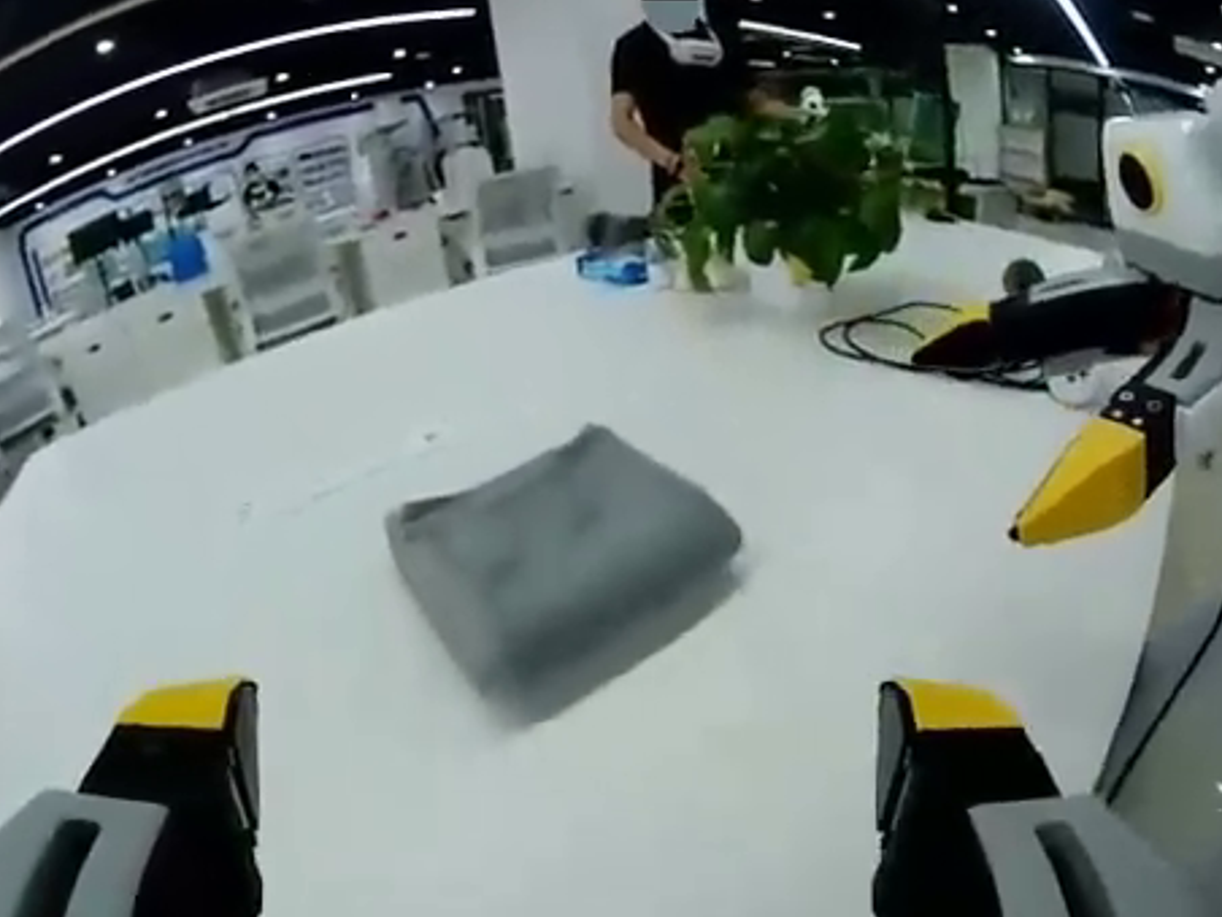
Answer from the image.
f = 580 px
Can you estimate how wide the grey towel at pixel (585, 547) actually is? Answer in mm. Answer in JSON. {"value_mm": 193}
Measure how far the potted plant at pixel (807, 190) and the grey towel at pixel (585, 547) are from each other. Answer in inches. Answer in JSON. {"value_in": 21.7}
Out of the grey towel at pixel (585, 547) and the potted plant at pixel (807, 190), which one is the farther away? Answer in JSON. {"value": "potted plant"}
